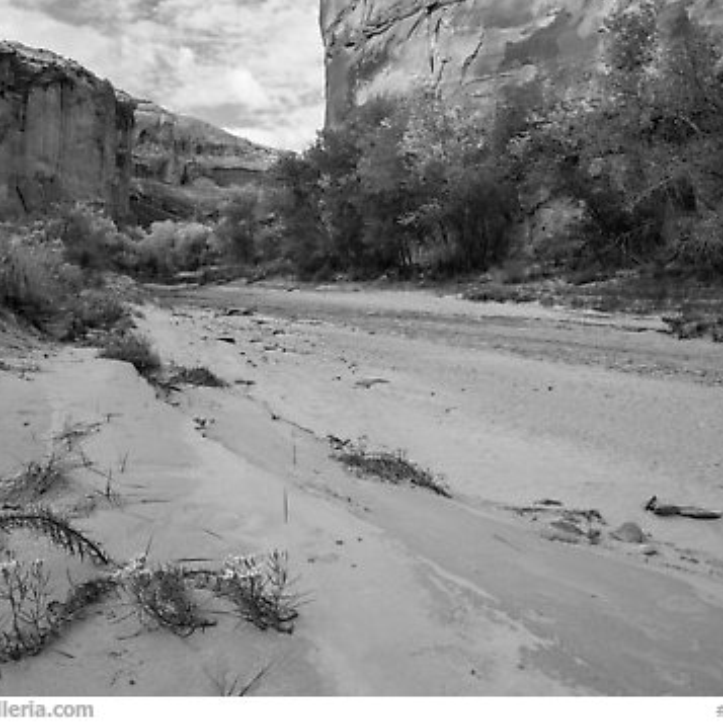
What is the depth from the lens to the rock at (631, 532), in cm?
339.5
